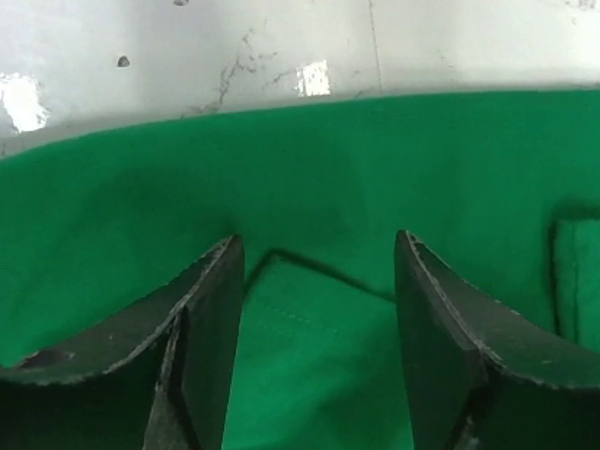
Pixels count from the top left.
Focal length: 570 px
Taking depth into account, what's the distance between point (16, 353) and point (420, 310) (centimetres)? A rough figure will do.
11
What's the distance between point (488, 158) and point (222, 105) (centimetres)? A rough figure will do.
8
Tell me the distance from the viewpoint to point (488, 158). [centimetres] A rough figure will do.
18
